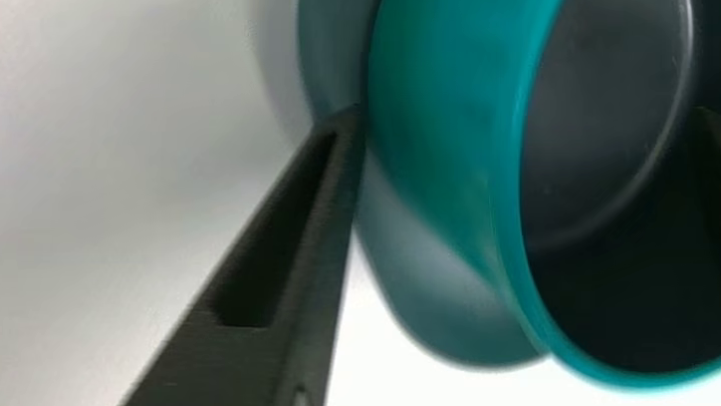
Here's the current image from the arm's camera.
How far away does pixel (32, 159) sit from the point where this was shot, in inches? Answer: around 5.5 in
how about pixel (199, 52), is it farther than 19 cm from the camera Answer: no
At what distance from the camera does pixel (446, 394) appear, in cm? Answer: around 20.7 cm
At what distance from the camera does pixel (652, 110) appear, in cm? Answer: around 16.1 cm
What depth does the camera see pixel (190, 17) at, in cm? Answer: around 14.2 cm
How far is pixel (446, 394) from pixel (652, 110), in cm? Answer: around 10.9 cm
